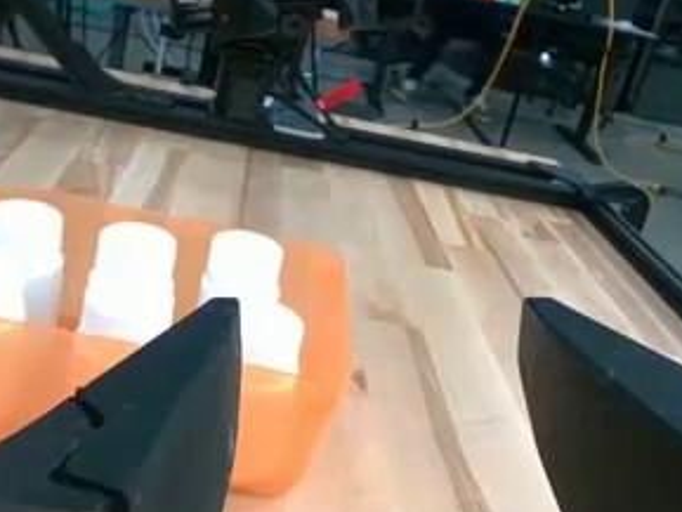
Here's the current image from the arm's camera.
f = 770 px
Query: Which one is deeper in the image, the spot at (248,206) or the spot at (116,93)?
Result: spot at (116,93)
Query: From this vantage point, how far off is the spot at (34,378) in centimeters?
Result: 29.8
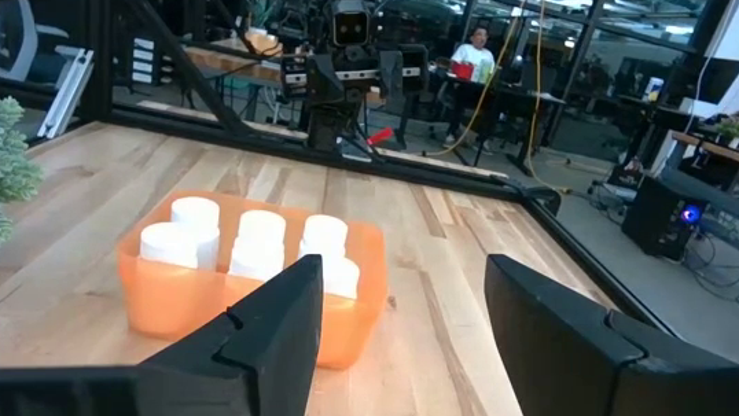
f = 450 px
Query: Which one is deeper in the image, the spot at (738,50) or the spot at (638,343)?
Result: spot at (738,50)
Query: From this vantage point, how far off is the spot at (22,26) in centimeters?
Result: 68.3
